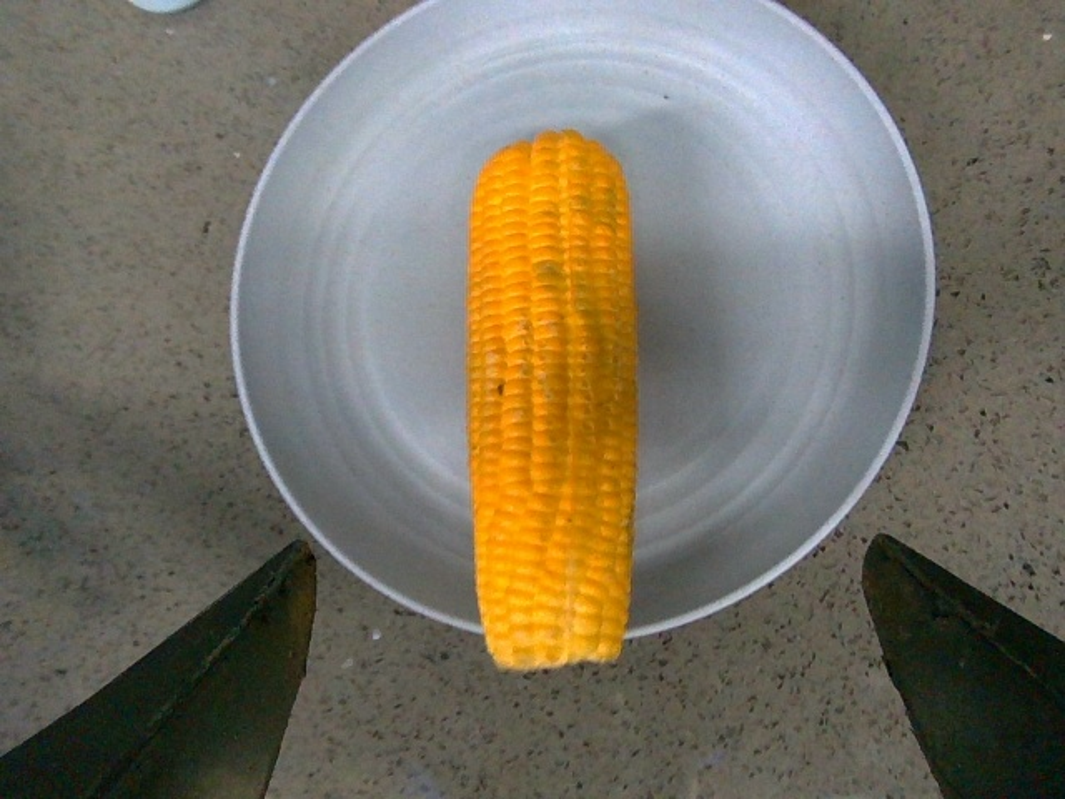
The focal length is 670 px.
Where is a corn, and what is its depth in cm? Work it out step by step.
Location: (553, 292)
Endpoints: (552, 132), (552, 666)
Apparent span = 666 - 132 = 534 px
Real span ≈ 15.0 cm
Distance = focal length × real span / apparent span = 670 × 15.0 / 534 = 18.8 cm
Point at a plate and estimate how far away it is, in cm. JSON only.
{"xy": [786, 270], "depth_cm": 21.6}
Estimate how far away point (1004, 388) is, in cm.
20.7
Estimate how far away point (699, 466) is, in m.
0.215
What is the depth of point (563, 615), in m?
0.161
